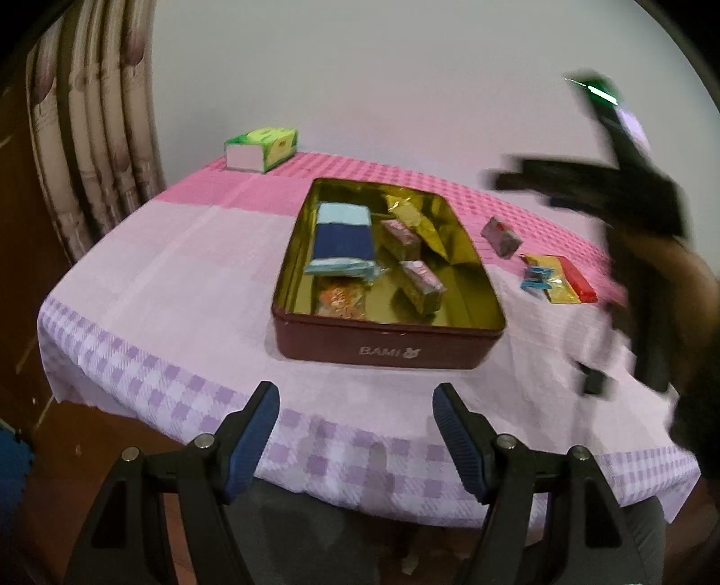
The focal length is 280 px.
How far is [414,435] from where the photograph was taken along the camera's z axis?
0.582 ft

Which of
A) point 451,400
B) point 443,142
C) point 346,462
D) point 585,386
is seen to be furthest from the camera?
point 443,142

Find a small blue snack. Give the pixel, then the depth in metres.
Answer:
[537, 277], 0.312 metres

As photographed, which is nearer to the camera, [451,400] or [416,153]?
[451,400]

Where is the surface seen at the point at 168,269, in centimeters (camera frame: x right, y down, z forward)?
(-20.9, -4.6, 25.6)

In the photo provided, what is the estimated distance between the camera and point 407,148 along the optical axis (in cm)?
50.9

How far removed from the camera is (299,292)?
0.253m

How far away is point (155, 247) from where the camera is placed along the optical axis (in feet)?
0.913

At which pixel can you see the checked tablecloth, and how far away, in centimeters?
(171, 288), 23.9 centimeters

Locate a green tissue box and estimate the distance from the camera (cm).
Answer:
(263, 146), 41.0 cm

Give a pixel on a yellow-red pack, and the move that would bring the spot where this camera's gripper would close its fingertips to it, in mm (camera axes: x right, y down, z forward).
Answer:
[563,279], offset (306, -80, 190)

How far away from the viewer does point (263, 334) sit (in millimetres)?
220

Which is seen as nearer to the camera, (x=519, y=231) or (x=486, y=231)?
(x=486, y=231)

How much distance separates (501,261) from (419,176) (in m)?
0.284

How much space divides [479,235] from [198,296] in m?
0.387

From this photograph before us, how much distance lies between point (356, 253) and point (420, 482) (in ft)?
0.593

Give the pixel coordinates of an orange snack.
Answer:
(340, 299)

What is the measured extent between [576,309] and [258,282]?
415 mm

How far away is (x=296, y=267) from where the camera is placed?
0.251m

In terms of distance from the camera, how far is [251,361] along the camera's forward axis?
0.659 ft

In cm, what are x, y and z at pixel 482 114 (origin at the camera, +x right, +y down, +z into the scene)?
(25.5, -39.4, 40.8)

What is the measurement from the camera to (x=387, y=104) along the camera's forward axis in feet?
1.467

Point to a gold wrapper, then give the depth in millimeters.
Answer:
(412, 214), 302 millimeters
